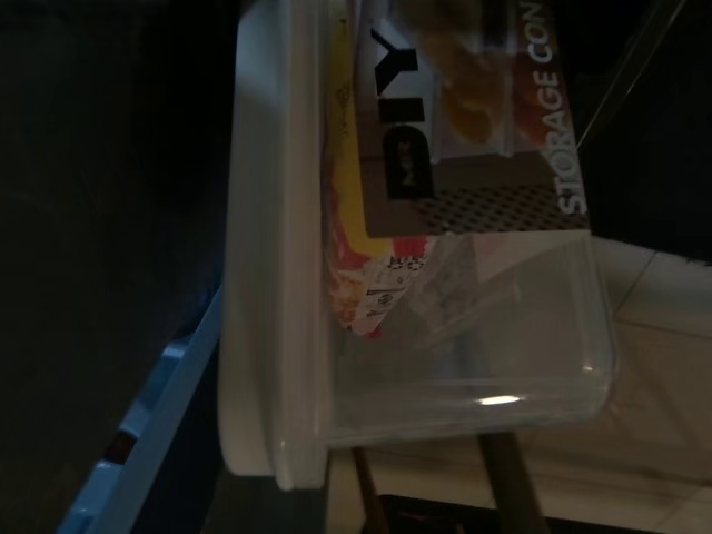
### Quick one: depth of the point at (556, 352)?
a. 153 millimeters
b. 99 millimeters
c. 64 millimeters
c

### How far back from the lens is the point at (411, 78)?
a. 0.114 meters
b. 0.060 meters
b

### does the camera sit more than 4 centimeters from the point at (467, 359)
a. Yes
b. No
a

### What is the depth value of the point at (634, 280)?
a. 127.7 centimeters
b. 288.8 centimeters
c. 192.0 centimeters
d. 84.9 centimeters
d

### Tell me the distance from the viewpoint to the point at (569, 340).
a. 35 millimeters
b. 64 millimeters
b

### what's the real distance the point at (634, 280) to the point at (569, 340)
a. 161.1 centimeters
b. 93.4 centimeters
b

